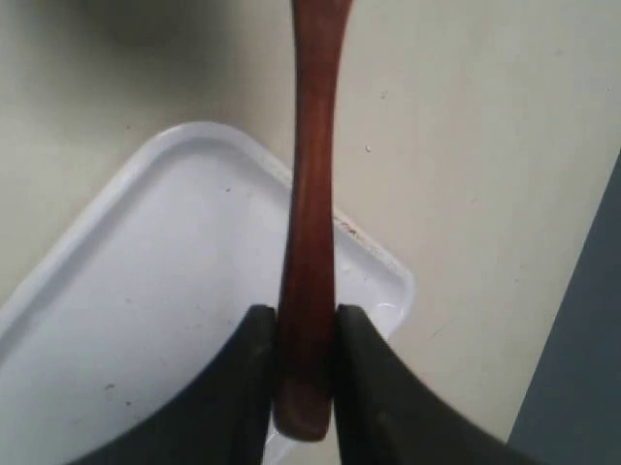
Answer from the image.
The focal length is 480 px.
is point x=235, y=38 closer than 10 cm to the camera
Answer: No
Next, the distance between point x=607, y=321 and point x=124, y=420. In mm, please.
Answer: About 355 mm
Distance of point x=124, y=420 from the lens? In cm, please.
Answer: About 23.8 cm
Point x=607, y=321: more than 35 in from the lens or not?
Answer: No
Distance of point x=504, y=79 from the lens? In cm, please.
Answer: About 26.2 cm
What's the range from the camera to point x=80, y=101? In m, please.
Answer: About 0.169 m
